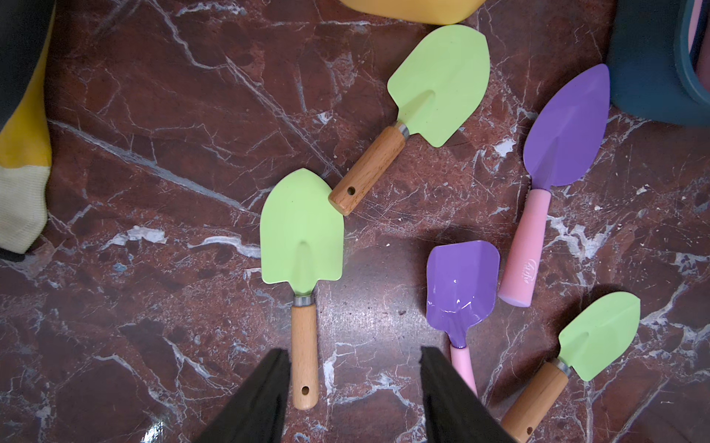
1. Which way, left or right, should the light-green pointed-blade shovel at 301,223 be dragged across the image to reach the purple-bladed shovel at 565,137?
right
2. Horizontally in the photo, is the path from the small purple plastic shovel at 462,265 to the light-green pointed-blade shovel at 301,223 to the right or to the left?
left
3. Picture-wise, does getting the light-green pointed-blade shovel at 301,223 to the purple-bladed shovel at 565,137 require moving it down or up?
up
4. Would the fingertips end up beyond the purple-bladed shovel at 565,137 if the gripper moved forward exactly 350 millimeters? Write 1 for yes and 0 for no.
1
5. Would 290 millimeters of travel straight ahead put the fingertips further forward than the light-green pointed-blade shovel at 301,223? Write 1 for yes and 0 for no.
1
